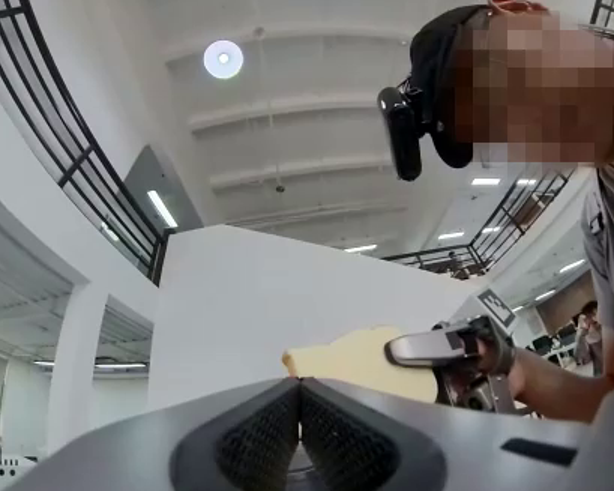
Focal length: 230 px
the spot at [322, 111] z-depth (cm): 463.0
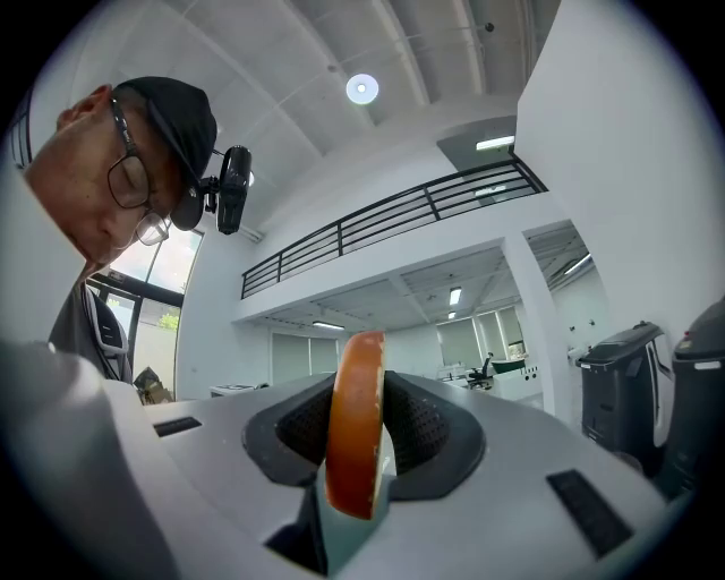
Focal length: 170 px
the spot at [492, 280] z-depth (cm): 333.3
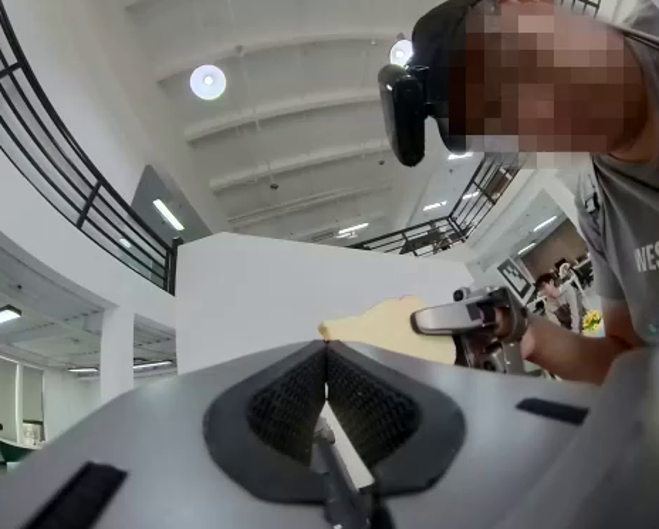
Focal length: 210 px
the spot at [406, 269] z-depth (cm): 293.2
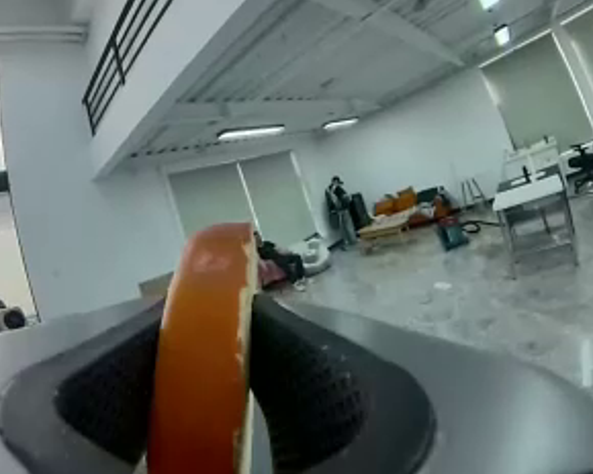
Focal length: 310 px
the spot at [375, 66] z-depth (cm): 375.1
